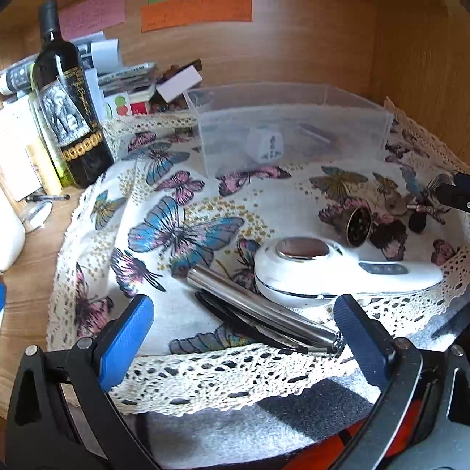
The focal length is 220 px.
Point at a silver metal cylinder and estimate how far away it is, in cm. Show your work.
Pixel: (285, 320)
Edge pixels: (255, 319), (265, 298)
Size in pixels = √((265 - 255)² + (319 - 298)²) = 23 px
Actual size ≈ 1.3 cm
Distance from the camera = focal length × actual size / size in pixels = 220 × 1.3 / 23 = 12.4 cm
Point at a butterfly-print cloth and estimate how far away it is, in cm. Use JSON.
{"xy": [176, 219], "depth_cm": 18.6}
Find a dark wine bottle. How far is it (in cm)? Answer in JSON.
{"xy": [80, 159], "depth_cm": 21.8}
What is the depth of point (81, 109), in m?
0.185
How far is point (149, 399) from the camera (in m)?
0.088
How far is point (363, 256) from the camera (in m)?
0.156
